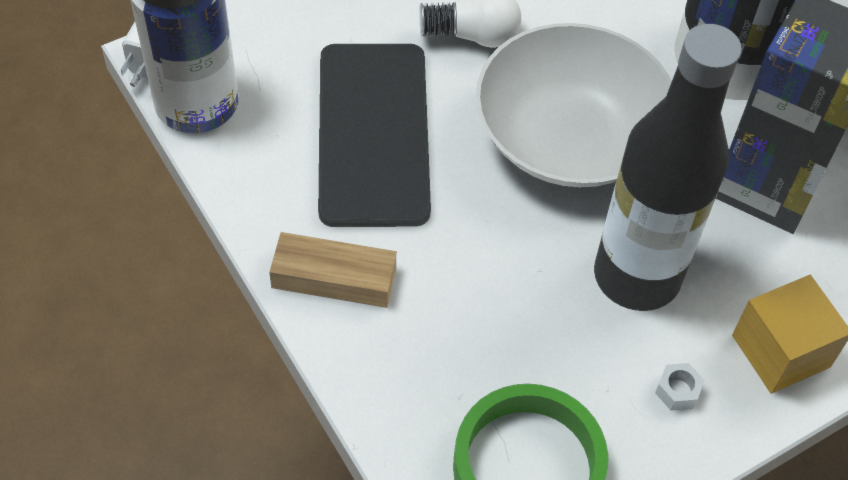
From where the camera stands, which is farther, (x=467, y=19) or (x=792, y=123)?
(x=467, y=19)

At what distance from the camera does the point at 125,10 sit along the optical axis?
2.089 metres

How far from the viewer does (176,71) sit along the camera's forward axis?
0.877 m

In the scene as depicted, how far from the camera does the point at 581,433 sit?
2.672ft

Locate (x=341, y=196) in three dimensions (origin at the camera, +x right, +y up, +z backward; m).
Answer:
(-0.057, 0.030, -0.906)

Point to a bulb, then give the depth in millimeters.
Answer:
(473,20), 964 millimeters

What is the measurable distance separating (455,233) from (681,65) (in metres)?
0.246

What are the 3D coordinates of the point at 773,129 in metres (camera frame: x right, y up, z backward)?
(0.223, 0.070, -0.843)

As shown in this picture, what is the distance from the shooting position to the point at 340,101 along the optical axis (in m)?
0.951

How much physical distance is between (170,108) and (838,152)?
18.73 inches

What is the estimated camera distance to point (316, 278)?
0.856 metres

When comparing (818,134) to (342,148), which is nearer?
(818,134)

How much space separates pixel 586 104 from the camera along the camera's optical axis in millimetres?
962

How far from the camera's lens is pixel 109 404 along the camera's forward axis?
172.3 centimetres

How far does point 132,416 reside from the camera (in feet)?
5.627

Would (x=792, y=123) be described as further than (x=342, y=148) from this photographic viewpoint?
No

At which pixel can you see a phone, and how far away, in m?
(373, 136), 0.935 m

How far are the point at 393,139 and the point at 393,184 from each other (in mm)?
39

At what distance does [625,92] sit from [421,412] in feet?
0.948
